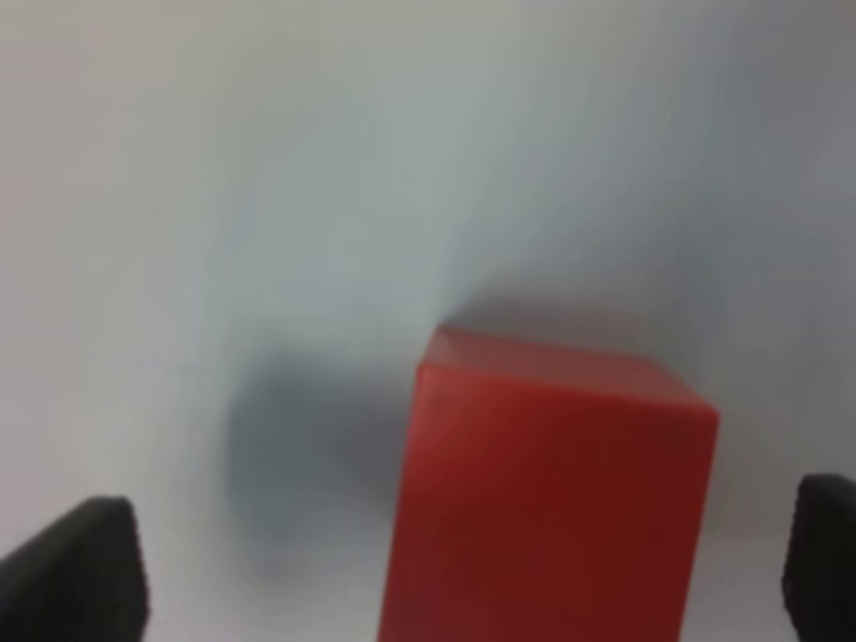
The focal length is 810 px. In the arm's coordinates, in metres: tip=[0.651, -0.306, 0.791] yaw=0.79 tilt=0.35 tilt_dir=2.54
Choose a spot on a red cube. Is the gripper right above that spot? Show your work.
Red cube: pixel (550, 496)
Going straight down, the gripper lands at: (447, 525)
Gap right in the image ~ 0.013 m
Gap up in the image ~ 0.008 m
Image right, in the arm's axes = (cos(yaw), sin(yaw)) = (cos(0.79), sin(0.79)) = (0.704, 0.710)
Image up, in the arm's axes = (-sin(yaw), cos(yaw)) = (-0.710, 0.704)
Move = gap right * image right + gap up * image up = 0.013 * (0.704, 0.710) + 0.008 * (-0.710, 0.704) = (0.003, 0.015) m
New position = tip + move = (0.651, -0.306) + (0.003, 0.015) = (0.654, -0.291) m
Distance to move = sqrt(0.003**2 + 0.015**2) = 0.015 m
Lined up (within 0.02 m)? 0.015 < 0.02, so yes
